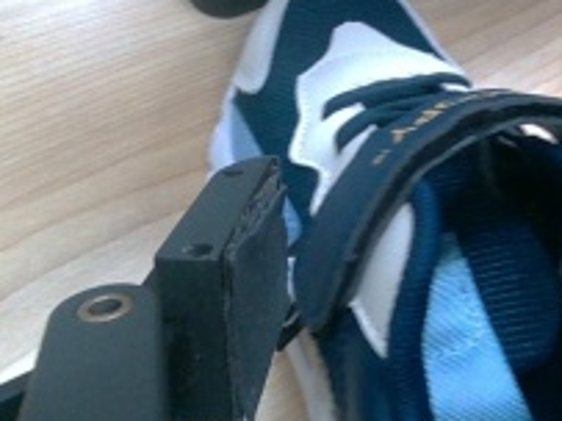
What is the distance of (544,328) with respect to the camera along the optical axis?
0.134 meters

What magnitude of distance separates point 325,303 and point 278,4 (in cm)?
12.4

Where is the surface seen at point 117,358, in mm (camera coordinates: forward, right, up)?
(69, -17, -16)

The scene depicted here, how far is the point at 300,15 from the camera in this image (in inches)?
7.59

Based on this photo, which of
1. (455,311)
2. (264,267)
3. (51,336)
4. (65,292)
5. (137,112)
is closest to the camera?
(51,336)

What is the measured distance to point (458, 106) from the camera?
117 millimetres

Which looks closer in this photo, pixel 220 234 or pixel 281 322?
pixel 220 234

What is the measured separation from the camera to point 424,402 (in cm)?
10.4

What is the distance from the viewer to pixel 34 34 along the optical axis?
238 mm

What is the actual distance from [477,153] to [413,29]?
0.079 m

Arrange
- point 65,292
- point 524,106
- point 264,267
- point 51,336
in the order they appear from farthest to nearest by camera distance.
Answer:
point 65,292
point 524,106
point 264,267
point 51,336

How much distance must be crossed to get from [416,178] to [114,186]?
4.97 inches

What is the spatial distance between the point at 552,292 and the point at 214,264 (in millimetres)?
96

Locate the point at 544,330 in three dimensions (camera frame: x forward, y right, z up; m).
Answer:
(0.134, 0.062, -0.029)

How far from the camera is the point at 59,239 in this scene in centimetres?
20.1

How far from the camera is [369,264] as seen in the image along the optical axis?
0.113 meters

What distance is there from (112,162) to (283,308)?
0.126m

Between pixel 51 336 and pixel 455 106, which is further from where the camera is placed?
pixel 455 106

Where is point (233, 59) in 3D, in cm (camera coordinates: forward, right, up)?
(24.2, -1.7, 5.9)

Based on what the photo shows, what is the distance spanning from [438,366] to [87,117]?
152mm

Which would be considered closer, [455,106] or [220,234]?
[220,234]

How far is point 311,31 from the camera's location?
189 mm

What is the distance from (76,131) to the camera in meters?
0.220
